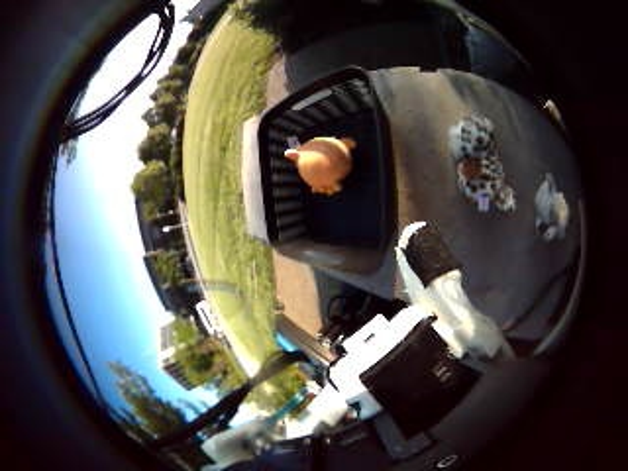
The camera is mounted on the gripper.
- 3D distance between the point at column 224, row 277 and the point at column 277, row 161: 446 cm
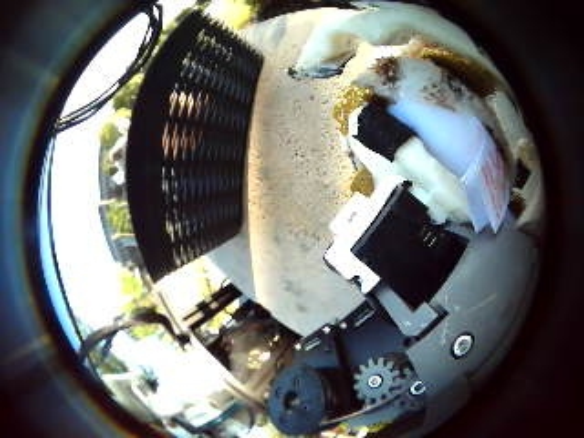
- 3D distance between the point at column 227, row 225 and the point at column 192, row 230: 5 cm
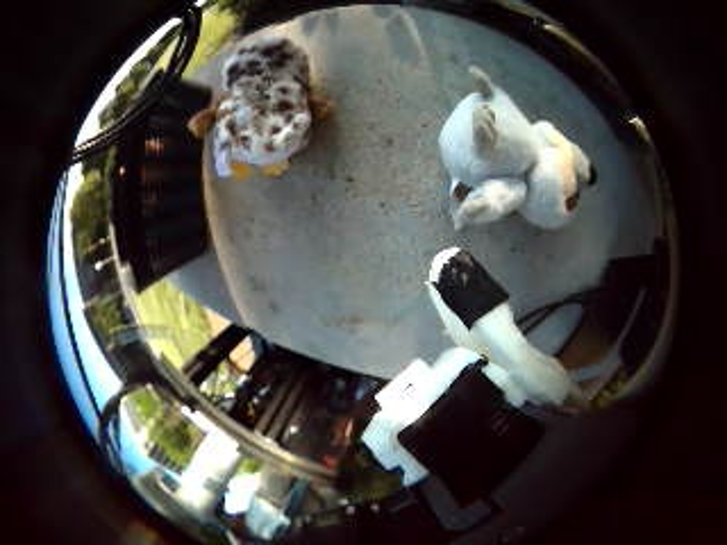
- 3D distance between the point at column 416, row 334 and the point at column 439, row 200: 17 cm
